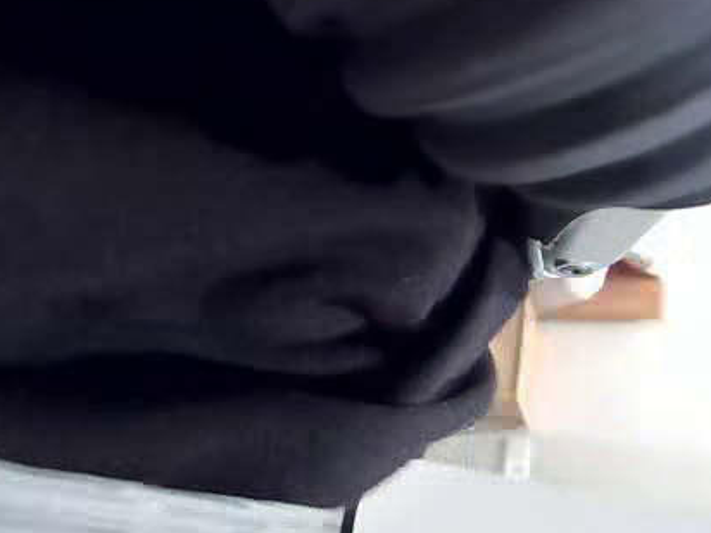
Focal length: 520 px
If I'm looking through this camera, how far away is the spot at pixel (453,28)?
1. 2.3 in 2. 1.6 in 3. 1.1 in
1
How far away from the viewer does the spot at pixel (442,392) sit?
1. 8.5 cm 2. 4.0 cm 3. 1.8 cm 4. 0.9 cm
1
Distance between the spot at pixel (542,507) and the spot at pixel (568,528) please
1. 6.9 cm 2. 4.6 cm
1
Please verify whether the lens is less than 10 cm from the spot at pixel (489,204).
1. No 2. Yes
2
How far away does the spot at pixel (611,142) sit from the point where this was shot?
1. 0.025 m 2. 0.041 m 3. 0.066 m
3
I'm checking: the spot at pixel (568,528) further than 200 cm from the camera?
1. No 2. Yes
1
